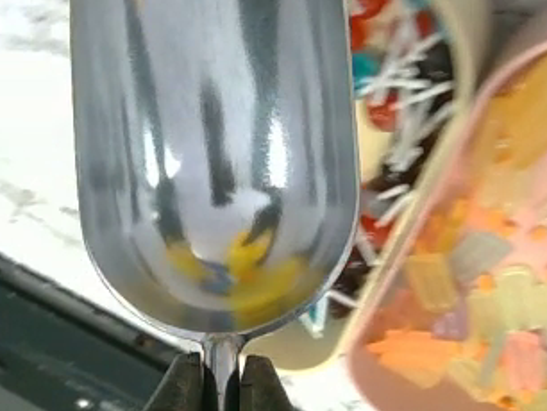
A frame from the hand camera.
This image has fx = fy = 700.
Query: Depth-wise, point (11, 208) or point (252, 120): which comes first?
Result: Point (252, 120), I think.
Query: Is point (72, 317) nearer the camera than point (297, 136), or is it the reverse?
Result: Point (297, 136) is nearer the lens.
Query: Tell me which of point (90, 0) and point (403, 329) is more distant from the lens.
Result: Point (403, 329) lies farther out.
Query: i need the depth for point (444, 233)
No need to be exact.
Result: 26 centimetres from the camera.
